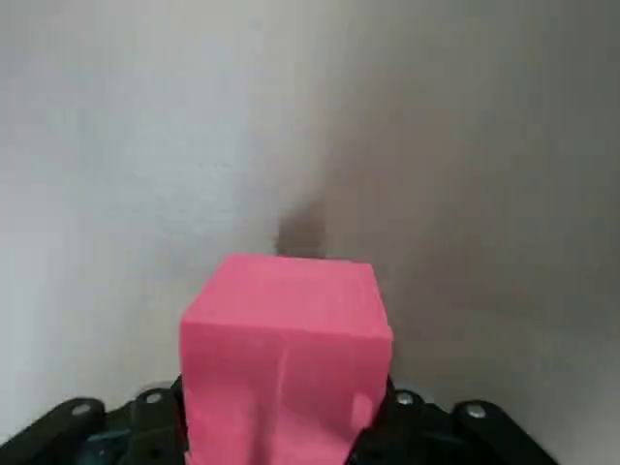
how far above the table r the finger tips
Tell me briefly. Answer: The tips are 52 millimeters up.
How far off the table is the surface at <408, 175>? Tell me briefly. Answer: Its height is 0 millimeters.
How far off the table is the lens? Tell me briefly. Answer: The camera is at 182 millimeters.
